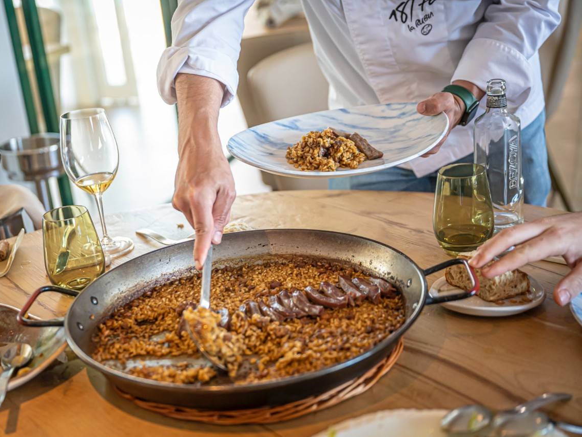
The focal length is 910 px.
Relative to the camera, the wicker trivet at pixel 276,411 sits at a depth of 3 feet.
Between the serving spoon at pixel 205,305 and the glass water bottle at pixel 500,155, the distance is 2 feet.
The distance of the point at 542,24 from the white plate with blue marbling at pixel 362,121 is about 1 foot.
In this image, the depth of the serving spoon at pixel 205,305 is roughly 4 feet.
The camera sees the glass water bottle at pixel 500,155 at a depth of 5 feet.
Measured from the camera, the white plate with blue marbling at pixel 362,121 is 5 feet away.
